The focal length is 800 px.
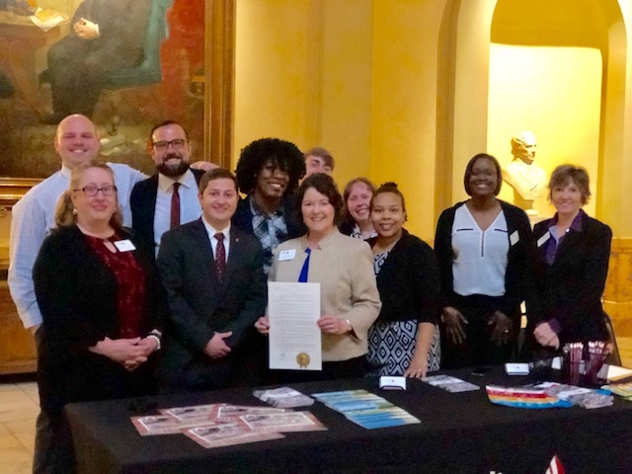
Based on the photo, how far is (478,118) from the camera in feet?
28.2

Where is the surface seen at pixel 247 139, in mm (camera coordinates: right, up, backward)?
(-678, 961, -7875)

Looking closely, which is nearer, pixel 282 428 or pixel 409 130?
pixel 282 428

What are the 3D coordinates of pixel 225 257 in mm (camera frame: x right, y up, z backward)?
(-412, -92, -3637)

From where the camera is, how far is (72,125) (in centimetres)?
415

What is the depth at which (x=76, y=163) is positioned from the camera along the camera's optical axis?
4141mm

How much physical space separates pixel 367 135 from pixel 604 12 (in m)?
3.53

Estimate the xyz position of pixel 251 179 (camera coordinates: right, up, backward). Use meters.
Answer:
(-0.34, 0.30, -4.17)

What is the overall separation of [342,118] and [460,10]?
1.78 metres

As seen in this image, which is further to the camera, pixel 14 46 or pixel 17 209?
pixel 14 46

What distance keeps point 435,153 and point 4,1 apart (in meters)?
4.45

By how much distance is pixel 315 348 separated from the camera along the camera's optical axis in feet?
11.4

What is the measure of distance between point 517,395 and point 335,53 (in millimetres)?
5422

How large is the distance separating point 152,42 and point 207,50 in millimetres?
529

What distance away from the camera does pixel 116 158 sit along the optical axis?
24.6 ft

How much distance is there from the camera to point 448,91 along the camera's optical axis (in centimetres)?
848

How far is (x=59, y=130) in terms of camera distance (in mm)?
4207

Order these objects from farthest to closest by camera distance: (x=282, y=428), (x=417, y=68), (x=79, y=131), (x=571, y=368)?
1. (x=417, y=68)
2. (x=79, y=131)
3. (x=571, y=368)
4. (x=282, y=428)

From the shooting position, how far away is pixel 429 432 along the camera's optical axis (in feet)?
9.06

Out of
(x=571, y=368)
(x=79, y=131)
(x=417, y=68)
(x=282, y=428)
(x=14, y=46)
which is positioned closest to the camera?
(x=282, y=428)

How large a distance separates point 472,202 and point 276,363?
164 centimetres

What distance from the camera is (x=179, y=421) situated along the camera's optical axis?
9.07 feet

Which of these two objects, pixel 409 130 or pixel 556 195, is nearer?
pixel 556 195
